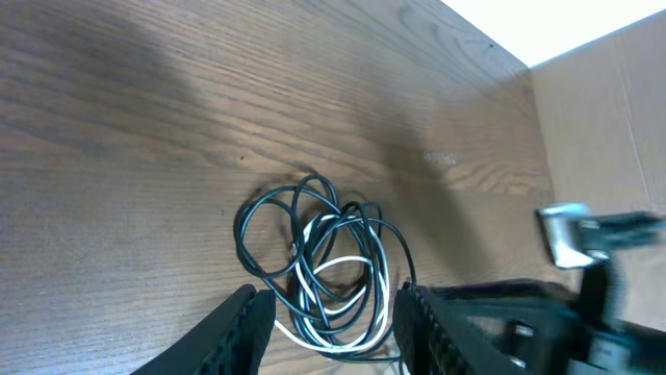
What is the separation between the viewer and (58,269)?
19.7 cm

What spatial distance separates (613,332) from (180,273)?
0.889ft

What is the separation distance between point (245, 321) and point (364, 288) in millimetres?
275

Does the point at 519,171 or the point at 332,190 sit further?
the point at 519,171

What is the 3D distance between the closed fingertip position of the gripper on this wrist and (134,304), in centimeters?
18.4

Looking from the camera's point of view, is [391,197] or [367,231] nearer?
[367,231]

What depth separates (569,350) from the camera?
0.20m

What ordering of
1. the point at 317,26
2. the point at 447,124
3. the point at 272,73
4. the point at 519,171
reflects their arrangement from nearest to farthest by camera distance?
the point at 272,73 → the point at 317,26 → the point at 447,124 → the point at 519,171

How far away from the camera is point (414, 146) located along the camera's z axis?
0.47 m

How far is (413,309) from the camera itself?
0.287ft

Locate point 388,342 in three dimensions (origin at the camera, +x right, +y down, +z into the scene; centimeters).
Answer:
(5.6, 16.4, 35.8)

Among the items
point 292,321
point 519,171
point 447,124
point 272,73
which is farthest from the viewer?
point 519,171

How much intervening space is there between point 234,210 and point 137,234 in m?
0.07

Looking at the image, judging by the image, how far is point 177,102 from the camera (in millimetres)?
262

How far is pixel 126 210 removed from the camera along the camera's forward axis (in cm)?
22.5

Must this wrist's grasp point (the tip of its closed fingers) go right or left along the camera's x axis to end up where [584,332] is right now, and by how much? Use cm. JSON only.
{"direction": "right", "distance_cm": 14.2}

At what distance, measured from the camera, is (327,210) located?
1.101ft

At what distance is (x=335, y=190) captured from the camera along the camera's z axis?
13.87 inches

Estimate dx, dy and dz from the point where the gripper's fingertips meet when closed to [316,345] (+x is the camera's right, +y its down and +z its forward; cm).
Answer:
(-1.5, 10.2, 19.6)

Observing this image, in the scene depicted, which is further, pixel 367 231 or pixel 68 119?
pixel 367 231

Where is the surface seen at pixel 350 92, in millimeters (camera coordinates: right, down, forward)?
(17, -112, 398)

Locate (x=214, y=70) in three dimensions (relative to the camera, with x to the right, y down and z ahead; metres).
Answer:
(-0.103, -0.100, 0.288)

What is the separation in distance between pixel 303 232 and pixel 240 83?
0.14 m

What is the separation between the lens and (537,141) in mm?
825

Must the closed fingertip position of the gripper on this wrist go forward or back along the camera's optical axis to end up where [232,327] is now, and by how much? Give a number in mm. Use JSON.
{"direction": "back", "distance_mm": 22}

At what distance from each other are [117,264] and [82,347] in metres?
0.05

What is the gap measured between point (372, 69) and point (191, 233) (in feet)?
1.00
